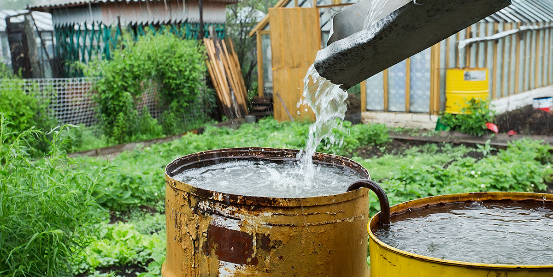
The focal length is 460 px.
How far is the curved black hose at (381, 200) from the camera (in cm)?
231.2
